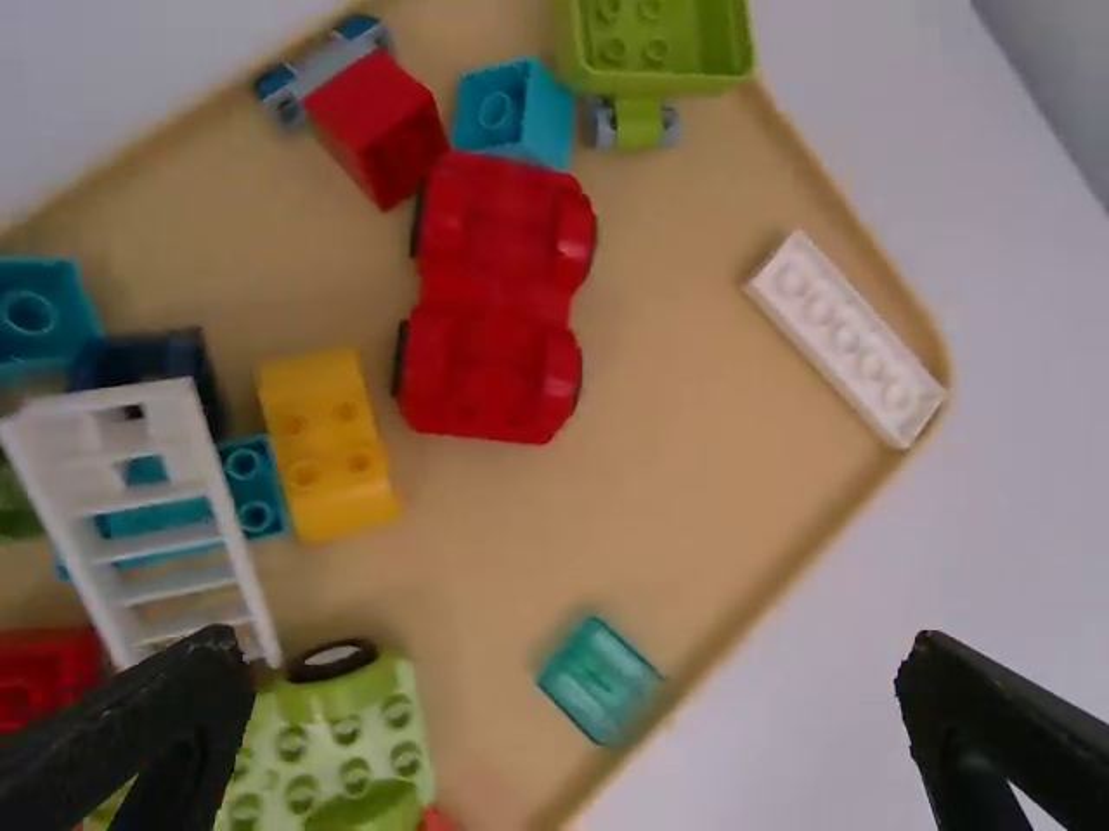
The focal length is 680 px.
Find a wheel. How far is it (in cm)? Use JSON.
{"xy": [337, 658], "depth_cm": 22.0}
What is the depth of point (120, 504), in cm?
18.0
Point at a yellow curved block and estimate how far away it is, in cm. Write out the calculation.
Pixel: (330, 454)
Opposite edges: (301, 355), (352, 533)
Apparent size = √((352 − 301)² + (533 − 355)²) = 185 px
Physical size ≈ 6.1 cm
Distance from the camera = focal length × physical size / apparent size = 680 × 6.1 / 185 = 22.4 cm
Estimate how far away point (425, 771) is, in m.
0.221
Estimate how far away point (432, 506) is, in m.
0.242
